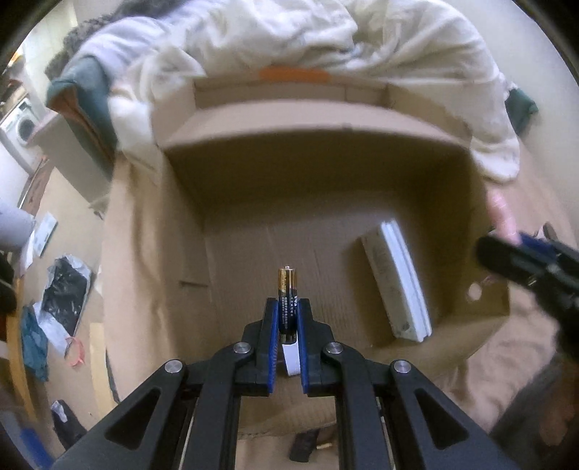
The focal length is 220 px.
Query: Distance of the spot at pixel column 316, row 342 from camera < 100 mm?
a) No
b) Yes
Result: b
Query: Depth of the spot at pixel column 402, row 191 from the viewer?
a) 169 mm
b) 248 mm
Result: b
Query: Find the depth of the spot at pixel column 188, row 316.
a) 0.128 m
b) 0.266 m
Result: a
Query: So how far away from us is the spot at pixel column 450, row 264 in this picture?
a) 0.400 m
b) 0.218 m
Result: b
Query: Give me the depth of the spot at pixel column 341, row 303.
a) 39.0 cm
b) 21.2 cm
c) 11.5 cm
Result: b
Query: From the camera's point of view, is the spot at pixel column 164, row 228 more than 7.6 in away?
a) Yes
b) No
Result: b
